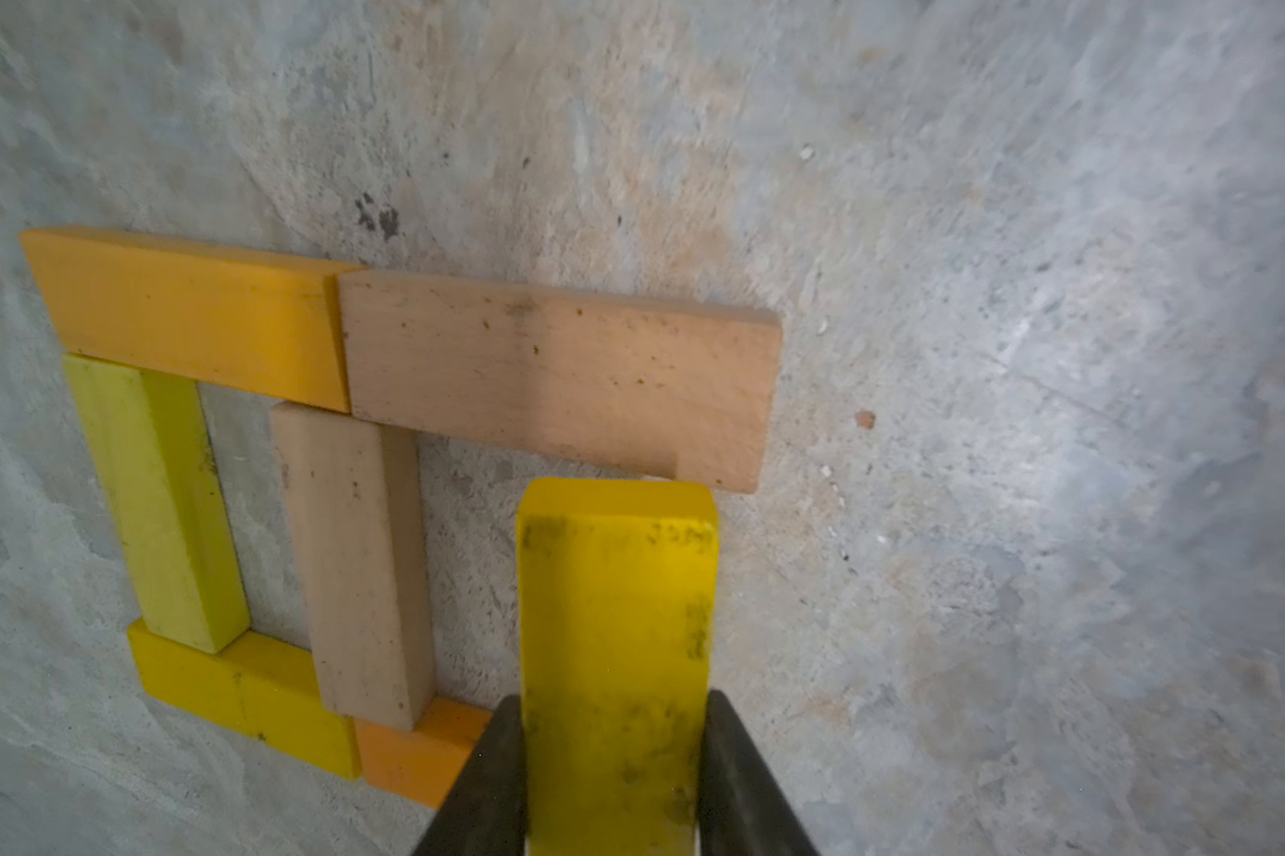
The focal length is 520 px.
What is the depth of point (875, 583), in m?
0.109
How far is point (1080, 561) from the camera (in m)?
0.097
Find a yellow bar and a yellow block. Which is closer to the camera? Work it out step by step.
Yellow bar: at (142, 421), depth ≈ 13.6 cm
Yellow block: at (619, 543), depth ≈ 7.2 cm
Comparison: 7.2 < 13.6
Closer to the camera: yellow block
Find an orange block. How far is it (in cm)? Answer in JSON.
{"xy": [409, 761], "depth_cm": 15.1}
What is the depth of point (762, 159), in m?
0.090
